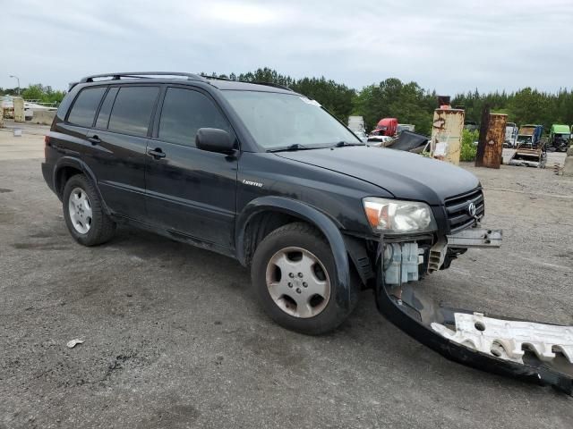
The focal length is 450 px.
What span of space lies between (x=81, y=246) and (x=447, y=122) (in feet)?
34.6

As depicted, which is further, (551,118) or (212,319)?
(551,118)

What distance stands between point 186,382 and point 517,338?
2.08 meters

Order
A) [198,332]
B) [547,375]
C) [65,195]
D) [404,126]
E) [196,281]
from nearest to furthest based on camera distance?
[547,375] < [198,332] < [196,281] < [65,195] < [404,126]

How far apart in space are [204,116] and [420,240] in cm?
204

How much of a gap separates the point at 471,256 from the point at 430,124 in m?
78.8

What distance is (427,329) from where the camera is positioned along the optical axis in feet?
8.88

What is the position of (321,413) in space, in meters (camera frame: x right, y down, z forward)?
(0.19, 1.07, 2.41)

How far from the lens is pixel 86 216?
4.93 m

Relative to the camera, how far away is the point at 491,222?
702 centimetres

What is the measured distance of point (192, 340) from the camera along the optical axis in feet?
10.2

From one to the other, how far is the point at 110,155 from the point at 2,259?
4.97 feet

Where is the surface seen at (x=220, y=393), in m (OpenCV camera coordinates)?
(-0.37, 1.02, 2.54)

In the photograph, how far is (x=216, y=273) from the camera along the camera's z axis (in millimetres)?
4375

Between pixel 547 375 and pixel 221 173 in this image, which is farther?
pixel 221 173

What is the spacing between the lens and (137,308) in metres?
3.55

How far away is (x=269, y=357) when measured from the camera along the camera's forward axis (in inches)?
116

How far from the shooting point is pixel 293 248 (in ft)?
10.3

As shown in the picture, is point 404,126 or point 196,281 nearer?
point 196,281

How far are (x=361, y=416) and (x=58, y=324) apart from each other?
2226 mm

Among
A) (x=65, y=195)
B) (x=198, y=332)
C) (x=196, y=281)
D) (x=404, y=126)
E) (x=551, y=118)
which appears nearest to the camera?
(x=198, y=332)

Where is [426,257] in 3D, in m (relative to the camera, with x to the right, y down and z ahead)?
(0.97, 0.30, 3.12)

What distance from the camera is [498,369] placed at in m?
2.61
